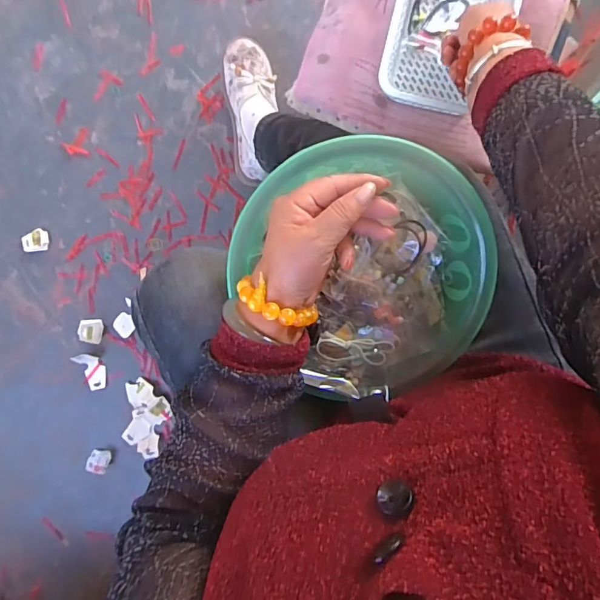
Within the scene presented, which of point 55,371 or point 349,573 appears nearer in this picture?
point 349,573

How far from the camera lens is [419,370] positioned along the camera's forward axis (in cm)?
43.7

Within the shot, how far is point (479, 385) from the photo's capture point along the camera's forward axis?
0.334m

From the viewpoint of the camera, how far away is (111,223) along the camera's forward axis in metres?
0.883

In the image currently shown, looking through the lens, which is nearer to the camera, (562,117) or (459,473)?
(459,473)

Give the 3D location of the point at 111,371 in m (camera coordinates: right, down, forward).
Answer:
(-0.378, 0.144, 0.916)

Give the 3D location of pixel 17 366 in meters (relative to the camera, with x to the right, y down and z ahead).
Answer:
(-0.588, 0.139, 0.948)

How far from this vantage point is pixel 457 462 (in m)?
0.273

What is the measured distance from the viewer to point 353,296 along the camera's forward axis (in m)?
0.439

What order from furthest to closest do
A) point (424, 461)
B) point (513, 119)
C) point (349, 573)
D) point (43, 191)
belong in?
point (43, 191) → point (513, 119) → point (424, 461) → point (349, 573)

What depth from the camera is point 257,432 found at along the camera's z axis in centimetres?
36.7

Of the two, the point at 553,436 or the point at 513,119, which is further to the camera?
the point at 513,119

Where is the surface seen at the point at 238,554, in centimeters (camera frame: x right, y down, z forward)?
(-4.0, 16.3, 29.3)

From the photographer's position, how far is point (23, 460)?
100.1 centimetres

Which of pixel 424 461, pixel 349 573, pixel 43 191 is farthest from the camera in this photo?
pixel 43 191

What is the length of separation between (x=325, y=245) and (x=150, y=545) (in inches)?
10.20

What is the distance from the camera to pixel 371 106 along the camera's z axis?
0.552 m

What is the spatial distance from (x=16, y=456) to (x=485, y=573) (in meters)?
1.083

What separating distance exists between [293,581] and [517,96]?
387 millimetres

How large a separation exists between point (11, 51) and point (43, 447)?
2.641ft

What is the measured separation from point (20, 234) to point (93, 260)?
6.42 inches

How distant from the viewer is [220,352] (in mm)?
360

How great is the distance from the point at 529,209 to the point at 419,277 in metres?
0.126
